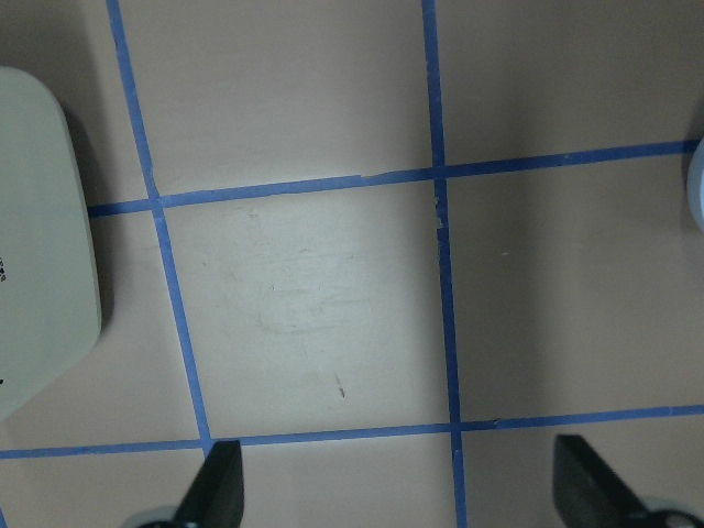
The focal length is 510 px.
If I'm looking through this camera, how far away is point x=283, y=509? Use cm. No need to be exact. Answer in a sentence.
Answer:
In this image, the depth of point x=283, y=509 is roughly 52 centimeters.
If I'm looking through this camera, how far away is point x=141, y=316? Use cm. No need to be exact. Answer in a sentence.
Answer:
In this image, the depth of point x=141, y=316 is roughly 47 centimeters.
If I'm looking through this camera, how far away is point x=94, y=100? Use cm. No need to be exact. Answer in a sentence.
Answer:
In this image, the depth of point x=94, y=100 is roughly 42 centimeters.
